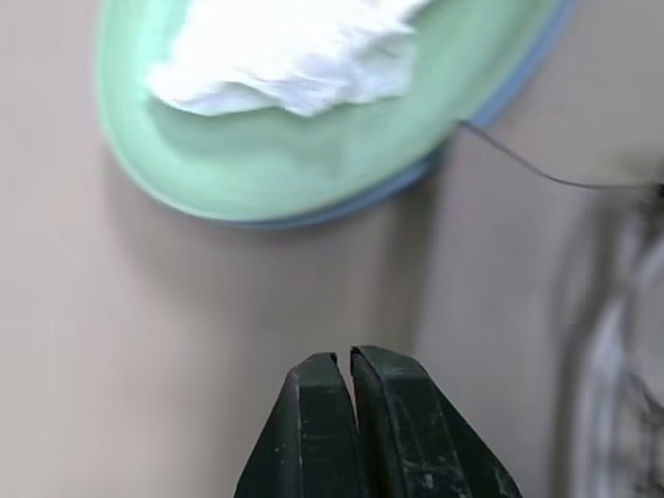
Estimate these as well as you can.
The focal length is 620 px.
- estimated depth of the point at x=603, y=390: 16 centimeters
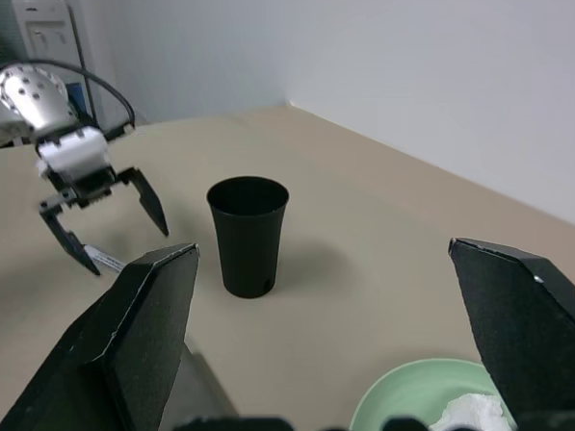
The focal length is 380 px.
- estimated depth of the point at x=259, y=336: 37 centimeters
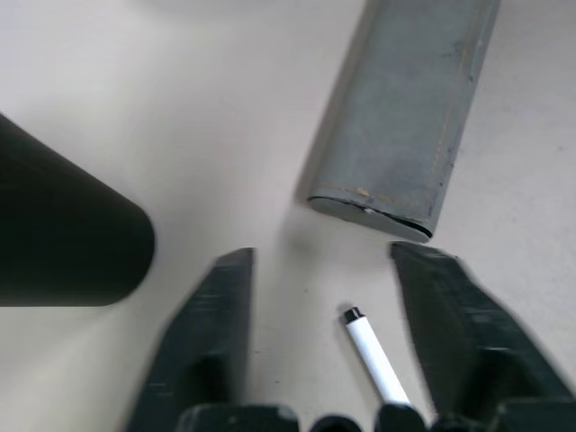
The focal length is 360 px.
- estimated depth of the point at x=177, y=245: 19 centimeters
